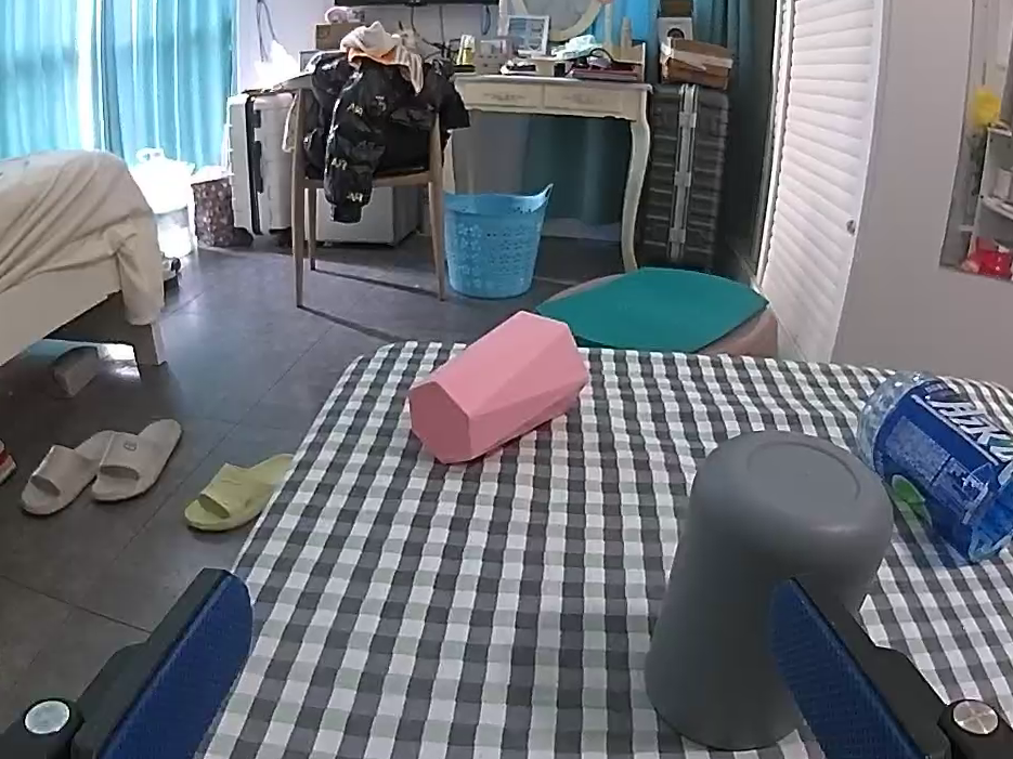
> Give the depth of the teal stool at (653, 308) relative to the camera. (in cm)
74.8
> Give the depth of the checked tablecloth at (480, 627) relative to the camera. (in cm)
26.7
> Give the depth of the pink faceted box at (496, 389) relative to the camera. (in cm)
36.2
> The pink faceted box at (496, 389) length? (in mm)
109
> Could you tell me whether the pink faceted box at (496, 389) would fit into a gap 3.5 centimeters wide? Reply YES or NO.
NO.
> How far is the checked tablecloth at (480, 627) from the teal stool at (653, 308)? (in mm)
549
